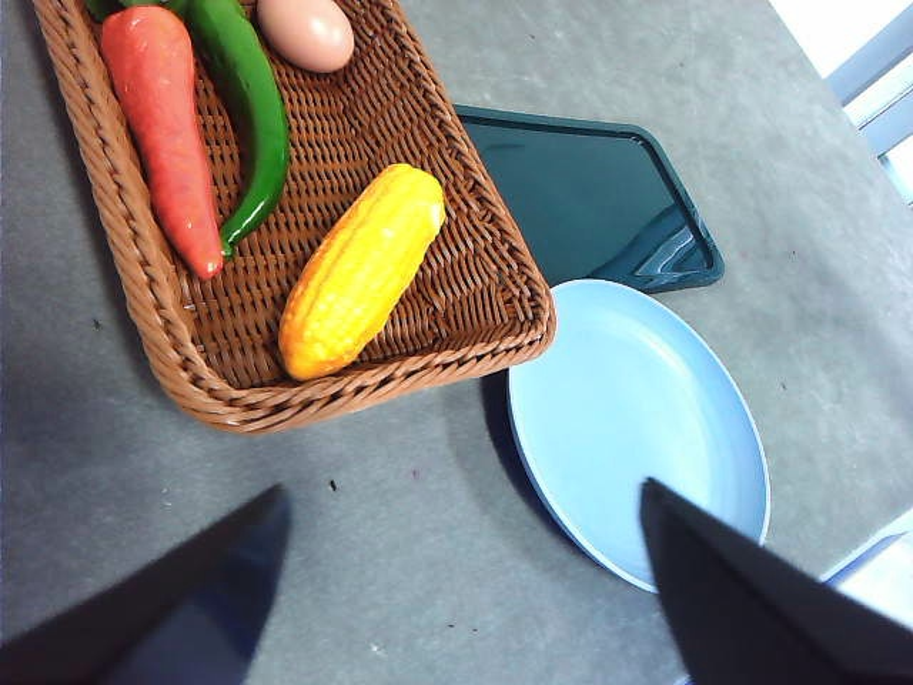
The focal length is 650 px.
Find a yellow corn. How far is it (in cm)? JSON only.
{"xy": [361, 270], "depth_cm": 29.9}
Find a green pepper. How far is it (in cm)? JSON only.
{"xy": [247, 92], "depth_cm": 33.8}
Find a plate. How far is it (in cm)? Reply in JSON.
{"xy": [628, 414], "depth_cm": 42.5}
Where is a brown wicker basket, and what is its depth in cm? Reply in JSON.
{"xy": [498, 300], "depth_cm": 35.0}
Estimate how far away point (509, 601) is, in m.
0.323
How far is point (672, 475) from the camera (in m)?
0.420
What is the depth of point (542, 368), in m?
0.404
